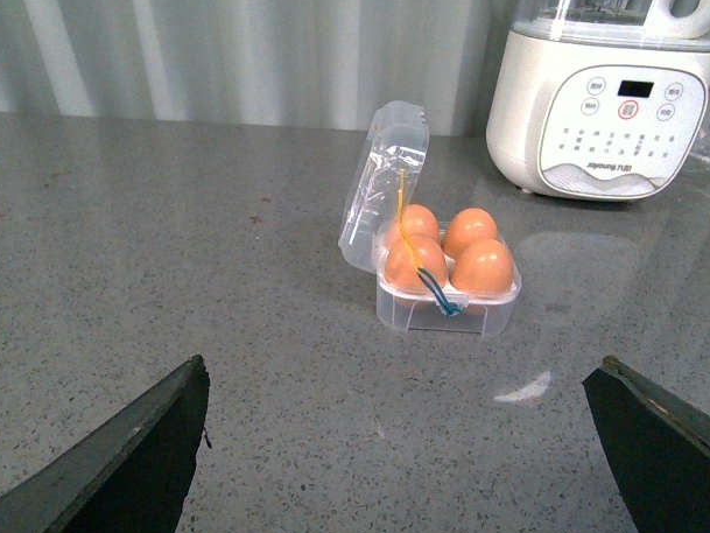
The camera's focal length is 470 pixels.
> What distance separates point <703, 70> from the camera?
The depth of point <703, 70> is 17.3in.
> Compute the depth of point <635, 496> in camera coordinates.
The depth of point <635, 496> is 3.4in.
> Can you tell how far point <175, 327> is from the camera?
Along the camera's viewing axis, point <175, 327> is 12.4in out.
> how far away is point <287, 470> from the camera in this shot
In this image, the depth of point <287, 470> is roughly 8.9in.
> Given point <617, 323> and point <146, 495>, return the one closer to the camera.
Between point <617, 323> and point <146, 495>, the one closer to the camera is point <146, 495>.
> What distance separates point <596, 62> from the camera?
From the look of it, point <596, 62> is 17.4in from the camera.
